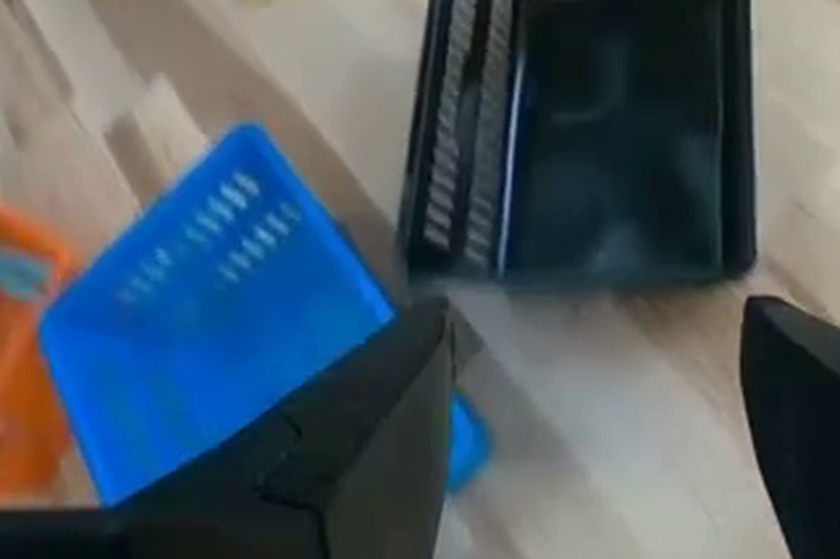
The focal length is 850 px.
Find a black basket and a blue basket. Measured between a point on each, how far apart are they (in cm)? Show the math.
Black basket: at (578, 145), depth ≈ 32.4 cm
Blue basket: at (229, 295), depth ≈ 35.3 cm
Offset in the image plane ≈ 15.6 cm
Depth offset = 35.3 − 32.4 = 2.9 cm
Total distance = √(offset in the image plane² + depth offset²) = √(15.6² + 2.9²) = 15.9 cm
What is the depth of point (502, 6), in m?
0.341
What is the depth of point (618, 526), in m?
0.269
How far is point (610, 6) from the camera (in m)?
0.341
